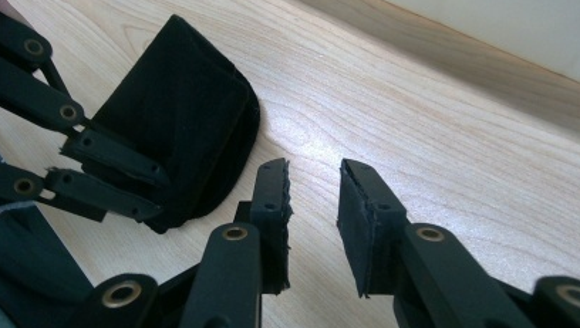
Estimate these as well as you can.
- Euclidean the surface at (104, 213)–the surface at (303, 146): 93 millimeters
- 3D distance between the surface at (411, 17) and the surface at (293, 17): 67 millimeters
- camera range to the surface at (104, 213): 120 millimeters
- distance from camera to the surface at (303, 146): 159 millimeters
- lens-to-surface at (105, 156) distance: 117 millimeters
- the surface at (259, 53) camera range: 185 millimeters
